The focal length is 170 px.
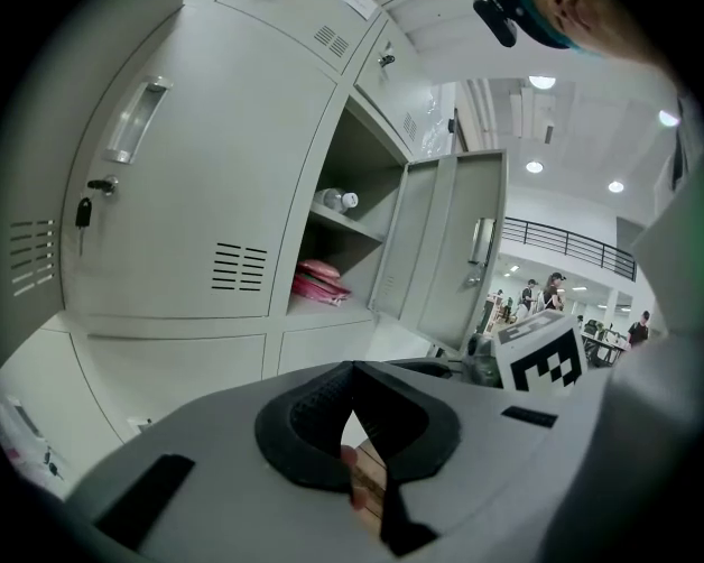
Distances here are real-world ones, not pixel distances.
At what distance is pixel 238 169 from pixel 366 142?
0.34 m

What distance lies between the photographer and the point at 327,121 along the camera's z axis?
8.25 inches

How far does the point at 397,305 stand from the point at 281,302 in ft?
0.85

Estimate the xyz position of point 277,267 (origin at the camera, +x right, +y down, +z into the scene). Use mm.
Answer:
(-110, -20, 236)

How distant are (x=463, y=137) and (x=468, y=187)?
5.21 metres

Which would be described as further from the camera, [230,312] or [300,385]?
[230,312]

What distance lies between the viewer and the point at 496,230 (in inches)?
9.58

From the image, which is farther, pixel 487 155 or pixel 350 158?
pixel 350 158

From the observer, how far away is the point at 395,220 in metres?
0.42

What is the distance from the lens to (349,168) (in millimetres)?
544

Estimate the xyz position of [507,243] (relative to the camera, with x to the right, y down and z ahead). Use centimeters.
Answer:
(537.6, -127.1, 455.6)

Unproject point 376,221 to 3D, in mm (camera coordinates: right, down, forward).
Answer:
(76, -190, 513)

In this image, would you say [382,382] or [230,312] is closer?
[382,382]

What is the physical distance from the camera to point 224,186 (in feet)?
0.50

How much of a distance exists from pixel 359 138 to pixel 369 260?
34.3 cm

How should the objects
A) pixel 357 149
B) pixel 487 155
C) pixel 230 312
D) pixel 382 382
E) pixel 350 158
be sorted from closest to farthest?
pixel 382 382 < pixel 230 312 < pixel 487 155 < pixel 357 149 < pixel 350 158

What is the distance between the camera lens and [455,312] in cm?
29.3

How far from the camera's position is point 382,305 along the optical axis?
42.9 centimetres

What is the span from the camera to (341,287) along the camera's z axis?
0.46m

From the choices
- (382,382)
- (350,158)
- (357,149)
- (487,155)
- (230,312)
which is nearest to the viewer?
(382,382)

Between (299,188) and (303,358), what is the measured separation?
0.31 metres

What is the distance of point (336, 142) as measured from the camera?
387 mm

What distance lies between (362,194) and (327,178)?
21.1 centimetres
